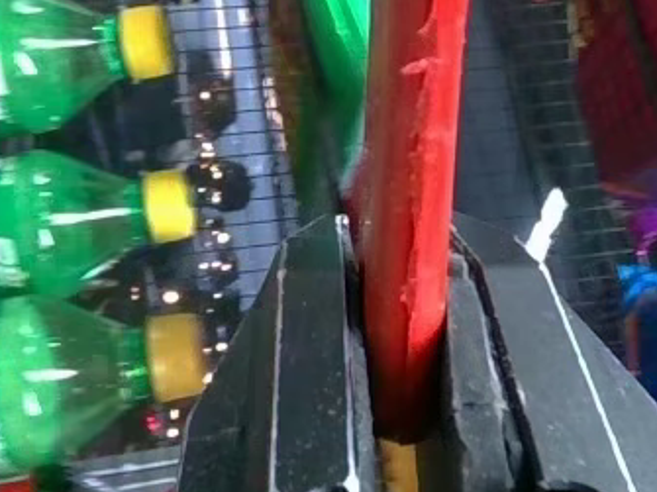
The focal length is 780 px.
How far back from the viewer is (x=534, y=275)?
0.08m

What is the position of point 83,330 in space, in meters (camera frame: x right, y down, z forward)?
(-0.087, 0.030, 0.275)

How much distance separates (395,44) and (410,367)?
3.0 cm

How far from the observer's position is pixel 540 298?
7.5cm

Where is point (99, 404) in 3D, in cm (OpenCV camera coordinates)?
(-8.1, 5.6, 27.5)

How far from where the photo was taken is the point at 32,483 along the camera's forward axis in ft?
0.89

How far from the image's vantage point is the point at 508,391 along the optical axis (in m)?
0.07

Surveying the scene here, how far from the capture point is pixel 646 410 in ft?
0.22

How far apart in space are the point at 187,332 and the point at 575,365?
22.6 cm

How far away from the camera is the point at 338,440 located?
0.205 feet

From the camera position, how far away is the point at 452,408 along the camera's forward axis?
66 mm

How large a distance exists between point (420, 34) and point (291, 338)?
0.096ft

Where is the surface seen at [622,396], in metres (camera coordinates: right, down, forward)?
(0.025, 0.013, 0.067)

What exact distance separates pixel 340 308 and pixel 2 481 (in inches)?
9.46

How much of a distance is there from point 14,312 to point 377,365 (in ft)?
0.75

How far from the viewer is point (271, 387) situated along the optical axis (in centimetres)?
6.7

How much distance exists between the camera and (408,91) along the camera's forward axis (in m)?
0.06

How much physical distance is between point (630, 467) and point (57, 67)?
0.28 m
